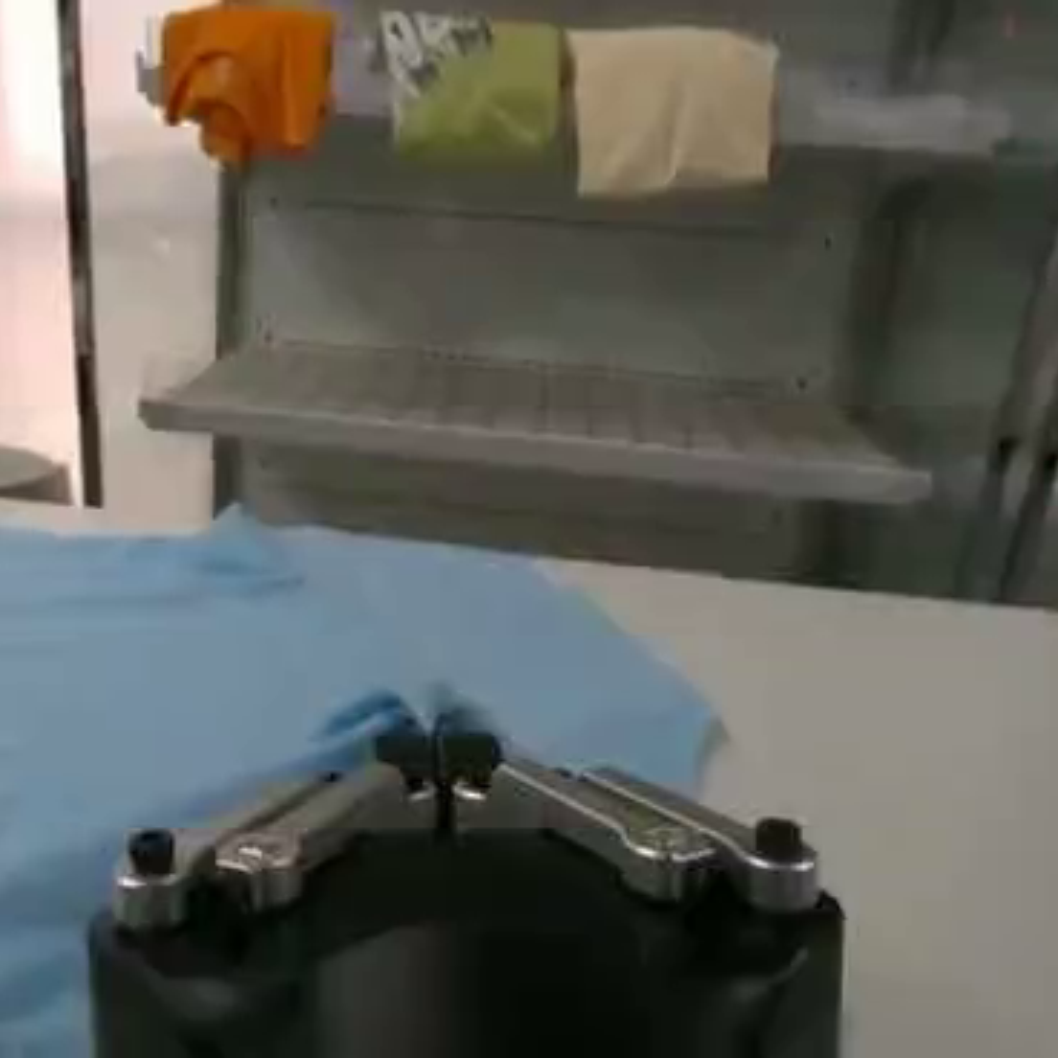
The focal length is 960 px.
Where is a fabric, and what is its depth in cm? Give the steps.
Position in the image: (671, 87)
Edges: (576, 112), (771, 112)
Span in the image = 771 - 576 = 195 px
True span ≈ 19.1 cm
Depth = focal length · true span / span in the image = 960 · 19.1 / 195 = 94.0 cm
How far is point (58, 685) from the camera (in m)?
0.396
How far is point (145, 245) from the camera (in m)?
1.583
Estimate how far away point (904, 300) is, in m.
1.276
